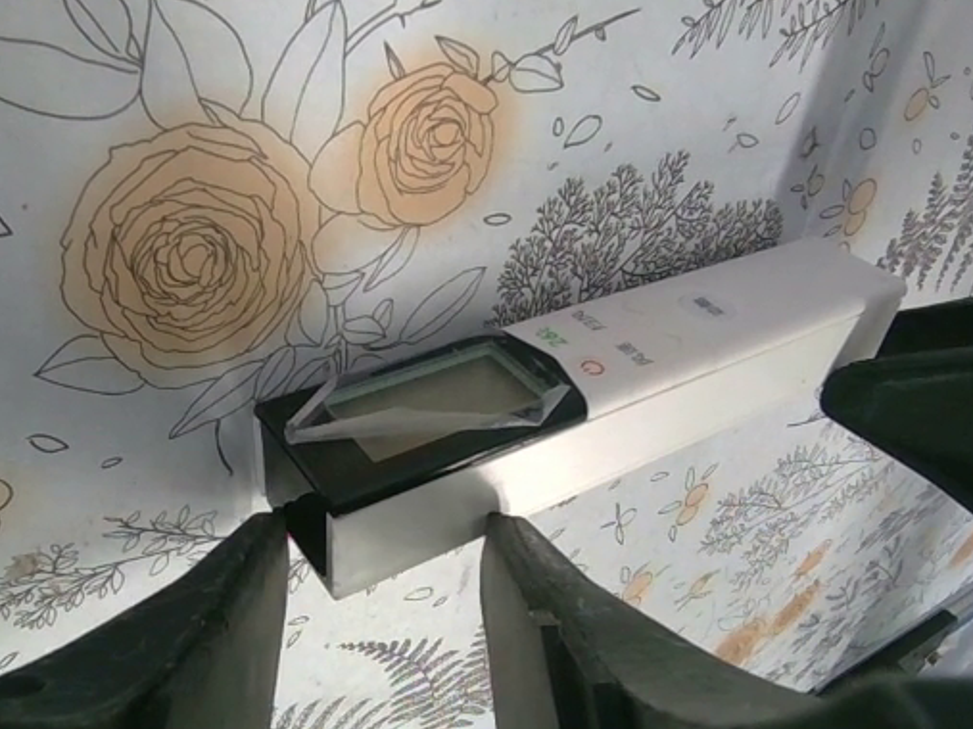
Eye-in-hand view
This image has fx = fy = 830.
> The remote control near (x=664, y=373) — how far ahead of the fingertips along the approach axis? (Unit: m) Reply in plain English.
Roughly 0.027 meters.
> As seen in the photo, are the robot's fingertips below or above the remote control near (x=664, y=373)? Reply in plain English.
The robot's fingertips appear below the remote control near (x=664, y=373) in the photo.
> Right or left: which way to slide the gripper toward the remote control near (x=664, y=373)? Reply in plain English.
Looks like right.
